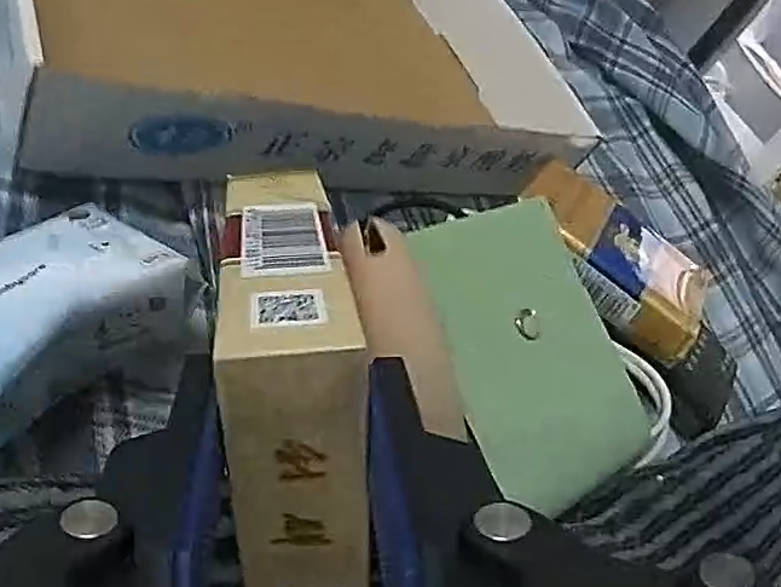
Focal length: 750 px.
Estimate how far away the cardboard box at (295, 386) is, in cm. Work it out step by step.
Physical size ≈ 2.3 cm
Edges: (217, 393), (367, 380)
Size in pixels = √((367 − 217)² + (393 − 380)²) = 151 px
Distance = focal length × physical size / size in pixels = 750 × 2.3 / 151 = 11.4 cm
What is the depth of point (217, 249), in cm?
22.2
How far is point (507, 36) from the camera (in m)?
0.354
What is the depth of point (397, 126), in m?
0.241
